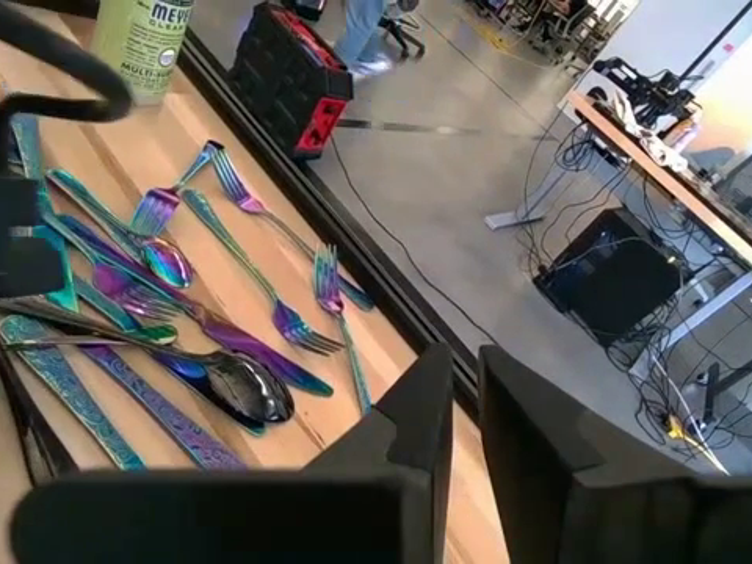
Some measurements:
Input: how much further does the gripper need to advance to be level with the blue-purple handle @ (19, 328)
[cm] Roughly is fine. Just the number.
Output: 16
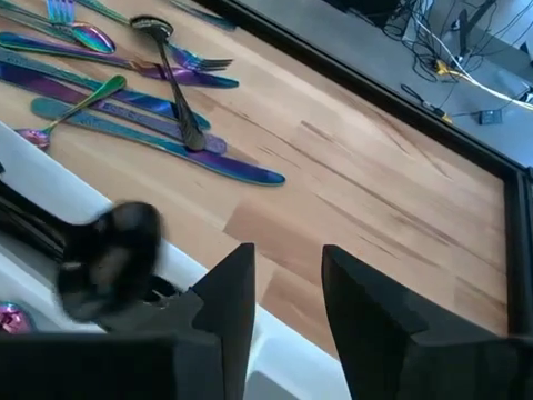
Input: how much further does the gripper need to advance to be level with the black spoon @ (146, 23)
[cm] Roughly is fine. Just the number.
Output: 34
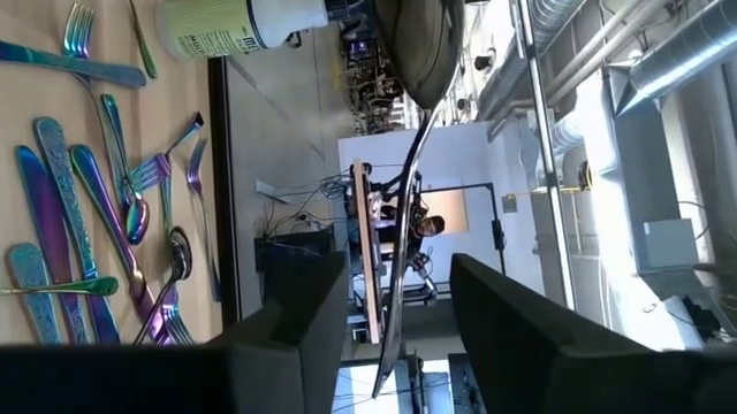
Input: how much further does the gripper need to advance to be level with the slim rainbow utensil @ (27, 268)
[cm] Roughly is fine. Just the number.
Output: 11
